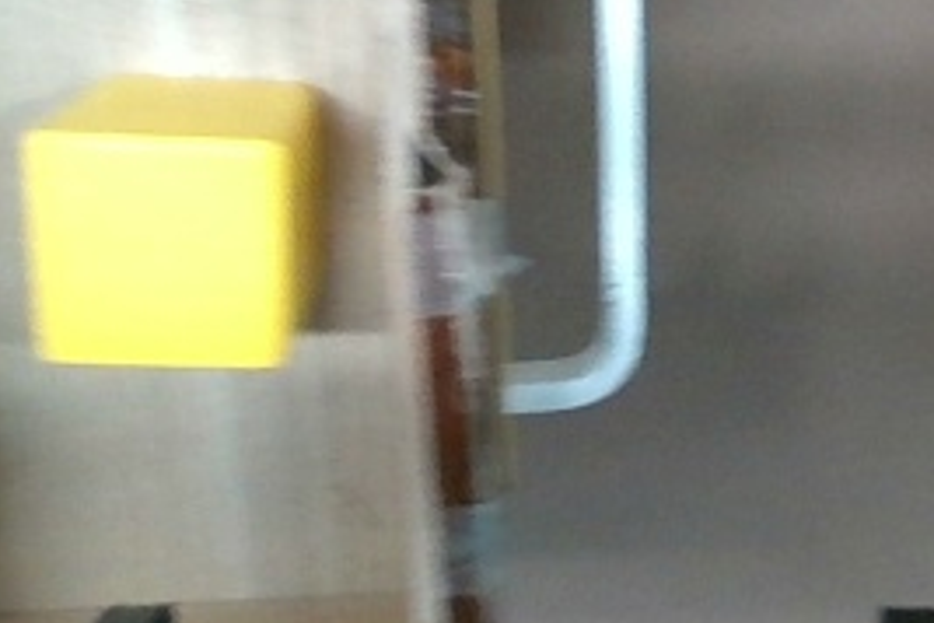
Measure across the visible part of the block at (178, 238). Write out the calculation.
Real size ≈ 6.4 cm
Opposite edges: (178, 78), (178, 369)
Apparent size = 369 - 78 = 291 px
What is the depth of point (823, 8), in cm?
43.2
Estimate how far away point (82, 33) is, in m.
0.308
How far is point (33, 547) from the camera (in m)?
0.341
